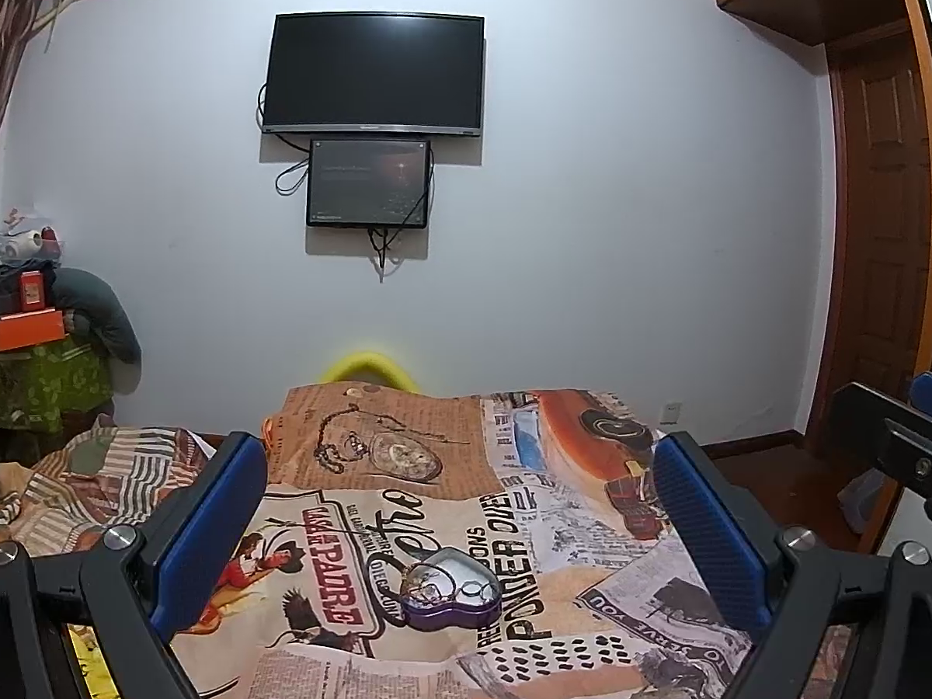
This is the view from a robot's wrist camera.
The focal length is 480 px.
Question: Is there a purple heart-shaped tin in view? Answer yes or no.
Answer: yes

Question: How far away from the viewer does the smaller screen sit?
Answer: ~148.5 centimeters

